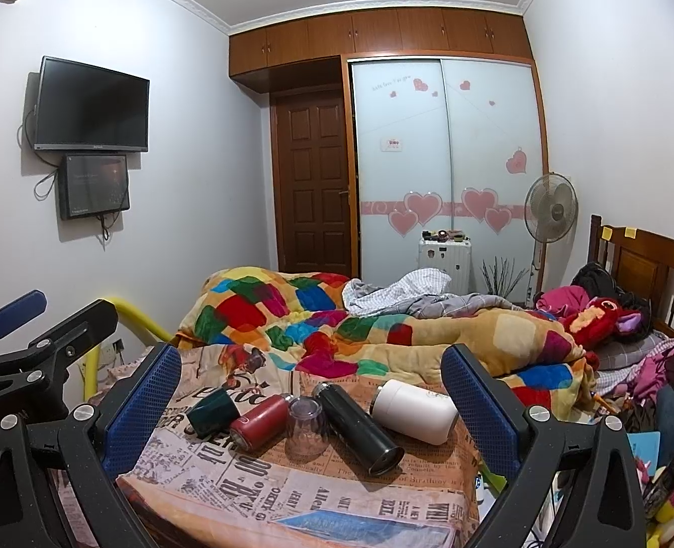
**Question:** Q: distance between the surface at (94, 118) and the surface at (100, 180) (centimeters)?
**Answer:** ~31.5 centimeters

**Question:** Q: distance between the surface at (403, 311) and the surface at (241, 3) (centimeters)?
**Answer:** ~248.6 centimeters

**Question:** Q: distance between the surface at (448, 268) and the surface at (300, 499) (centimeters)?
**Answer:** ~179.4 centimeters

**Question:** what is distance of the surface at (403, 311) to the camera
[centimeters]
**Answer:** ~104.5 centimeters

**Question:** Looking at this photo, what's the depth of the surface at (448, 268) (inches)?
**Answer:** ~76.4 inches

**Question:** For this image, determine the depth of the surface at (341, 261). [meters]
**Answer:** ~3.113 meters

